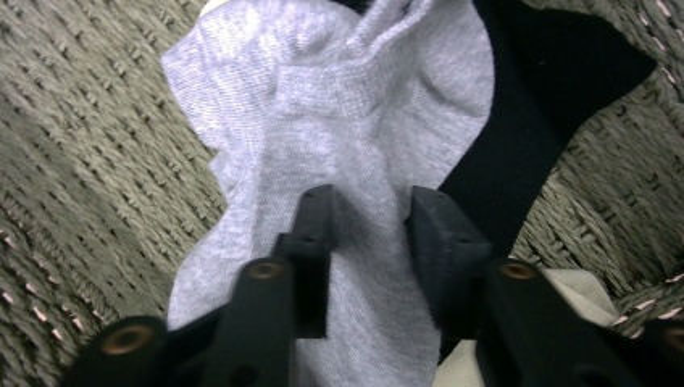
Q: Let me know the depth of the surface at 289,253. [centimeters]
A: 7.2 cm.
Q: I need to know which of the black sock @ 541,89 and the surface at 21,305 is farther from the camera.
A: The surface at 21,305.
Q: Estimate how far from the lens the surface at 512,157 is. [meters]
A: 0.125 m.
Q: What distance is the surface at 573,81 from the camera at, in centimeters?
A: 11.9 cm.
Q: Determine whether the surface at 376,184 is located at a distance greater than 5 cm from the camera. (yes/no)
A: Yes.
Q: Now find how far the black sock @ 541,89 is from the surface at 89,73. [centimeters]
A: 18.6 cm.
